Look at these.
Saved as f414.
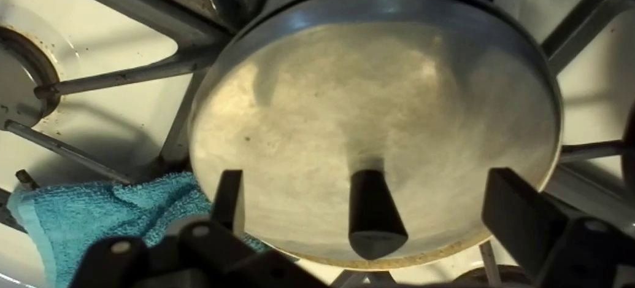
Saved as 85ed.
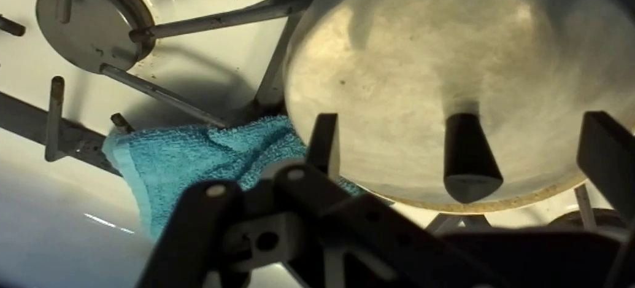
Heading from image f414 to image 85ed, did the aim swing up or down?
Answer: down
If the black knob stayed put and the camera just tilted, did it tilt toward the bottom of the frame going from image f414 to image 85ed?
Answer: yes
